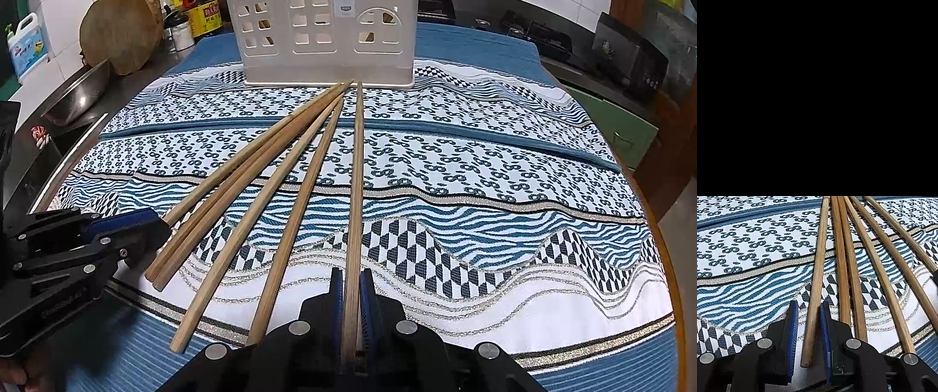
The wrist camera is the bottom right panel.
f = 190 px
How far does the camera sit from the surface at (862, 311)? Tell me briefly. Around 13.2 cm.
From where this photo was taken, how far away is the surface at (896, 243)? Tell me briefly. It's 18.2 cm away.
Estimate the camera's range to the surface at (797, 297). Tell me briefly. 13.7 cm, roughly.
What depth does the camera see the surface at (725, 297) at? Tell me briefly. Somewhere near 12.8 cm.
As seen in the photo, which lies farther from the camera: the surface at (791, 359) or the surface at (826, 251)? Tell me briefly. The surface at (826, 251), it's more distant.
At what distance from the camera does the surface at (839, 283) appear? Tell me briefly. It's 14.4 cm away.
